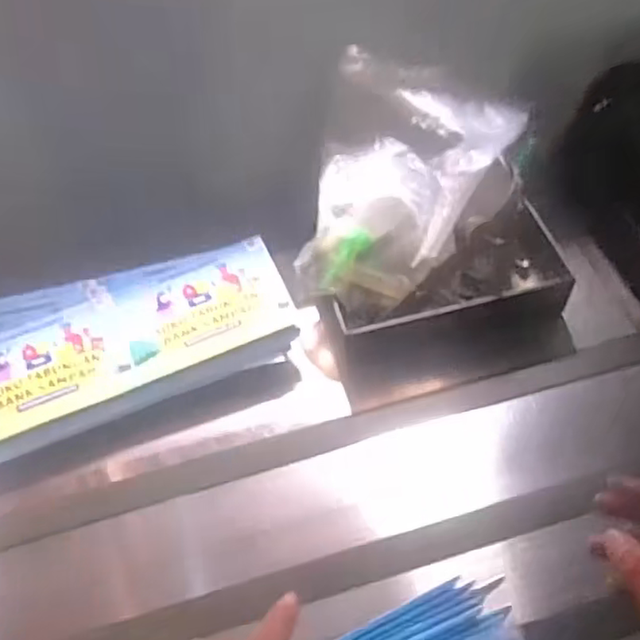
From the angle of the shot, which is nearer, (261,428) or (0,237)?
(261,428)

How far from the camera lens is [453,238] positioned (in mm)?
597

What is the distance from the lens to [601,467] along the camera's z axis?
1.837 ft

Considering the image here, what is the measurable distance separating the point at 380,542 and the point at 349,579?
0.039 metres

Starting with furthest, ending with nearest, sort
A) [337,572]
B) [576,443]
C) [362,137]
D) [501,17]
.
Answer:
[501,17] → [362,137] → [576,443] → [337,572]

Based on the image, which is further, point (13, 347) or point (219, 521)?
point (13, 347)

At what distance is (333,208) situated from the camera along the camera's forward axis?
0.604 meters

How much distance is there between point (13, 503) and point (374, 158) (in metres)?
0.456

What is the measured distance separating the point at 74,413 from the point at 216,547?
17.5 centimetres

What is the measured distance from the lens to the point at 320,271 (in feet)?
1.979

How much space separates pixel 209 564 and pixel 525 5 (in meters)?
0.657

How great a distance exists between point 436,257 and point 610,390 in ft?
0.664

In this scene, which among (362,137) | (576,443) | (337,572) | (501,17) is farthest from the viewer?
(501,17)

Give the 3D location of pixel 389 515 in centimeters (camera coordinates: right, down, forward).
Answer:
(5.9, 16.6, 52.7)

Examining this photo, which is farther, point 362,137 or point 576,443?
point 362,137

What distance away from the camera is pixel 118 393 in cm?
57.0

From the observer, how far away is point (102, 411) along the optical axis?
1.870 feet

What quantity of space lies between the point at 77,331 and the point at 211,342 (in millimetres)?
126

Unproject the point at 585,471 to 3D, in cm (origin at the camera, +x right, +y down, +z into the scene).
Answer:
(24.0, 13.6, 56.0)

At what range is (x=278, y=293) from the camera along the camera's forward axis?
0.605 m

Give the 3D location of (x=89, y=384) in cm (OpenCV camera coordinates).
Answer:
(-20.6, 5.8, 56.9)

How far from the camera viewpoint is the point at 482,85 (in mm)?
759

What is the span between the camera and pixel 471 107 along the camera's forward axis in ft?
2.089
